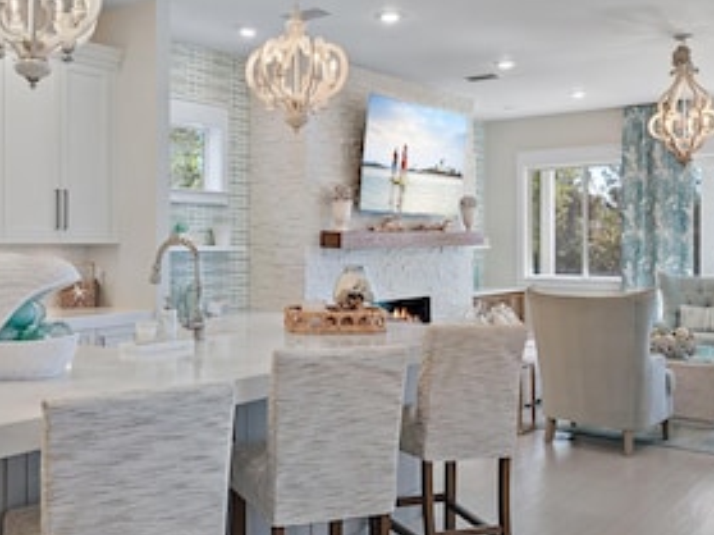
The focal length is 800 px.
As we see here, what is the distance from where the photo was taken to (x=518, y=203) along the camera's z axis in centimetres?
1029

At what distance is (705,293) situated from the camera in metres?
8.12

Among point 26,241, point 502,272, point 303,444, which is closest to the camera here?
point 303,444

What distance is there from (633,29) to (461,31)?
47.5 inches

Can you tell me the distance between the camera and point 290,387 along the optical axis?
230cm

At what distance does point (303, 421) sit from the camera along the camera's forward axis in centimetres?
233

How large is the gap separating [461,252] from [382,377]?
6.28 m

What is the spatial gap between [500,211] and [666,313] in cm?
279

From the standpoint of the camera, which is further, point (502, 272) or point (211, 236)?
point (502, 272)

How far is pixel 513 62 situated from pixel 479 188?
3.64 meters

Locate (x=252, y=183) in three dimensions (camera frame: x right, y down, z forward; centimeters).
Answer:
(-86, -68, 632)

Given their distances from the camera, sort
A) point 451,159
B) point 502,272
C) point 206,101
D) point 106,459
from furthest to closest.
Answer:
point 502,272, point 451,159, point 206,101, point 106,459

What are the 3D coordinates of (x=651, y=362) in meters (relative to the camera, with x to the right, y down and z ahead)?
(1.83, 0.59, 5.26)

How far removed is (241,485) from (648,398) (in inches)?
135

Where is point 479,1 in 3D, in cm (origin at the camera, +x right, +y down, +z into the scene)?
(75, -168, 504)

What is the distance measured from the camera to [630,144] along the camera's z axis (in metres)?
9.28

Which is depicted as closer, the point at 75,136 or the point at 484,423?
the point at 484,423

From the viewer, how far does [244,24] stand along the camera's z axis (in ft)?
17.5

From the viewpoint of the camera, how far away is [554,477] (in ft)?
15.3

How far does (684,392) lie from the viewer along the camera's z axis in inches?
238

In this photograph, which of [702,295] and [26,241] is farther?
[702,295]

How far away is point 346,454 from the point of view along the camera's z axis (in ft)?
7.91

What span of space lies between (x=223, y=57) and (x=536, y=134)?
5.13 meters
